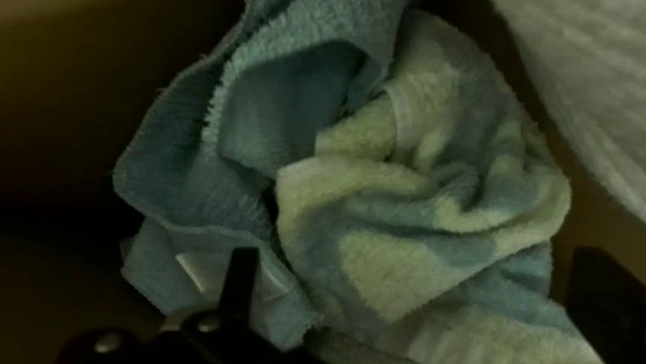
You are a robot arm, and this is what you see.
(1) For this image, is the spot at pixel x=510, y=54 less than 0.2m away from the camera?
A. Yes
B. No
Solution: B.
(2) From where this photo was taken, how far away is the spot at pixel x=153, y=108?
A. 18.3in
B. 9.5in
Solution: B.
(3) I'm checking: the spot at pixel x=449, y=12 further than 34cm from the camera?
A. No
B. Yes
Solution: A.
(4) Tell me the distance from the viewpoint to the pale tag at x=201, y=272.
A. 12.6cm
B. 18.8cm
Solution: B.
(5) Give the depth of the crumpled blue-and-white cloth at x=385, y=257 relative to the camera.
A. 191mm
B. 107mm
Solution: A.
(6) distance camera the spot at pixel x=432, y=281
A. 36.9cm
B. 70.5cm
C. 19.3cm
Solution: C.
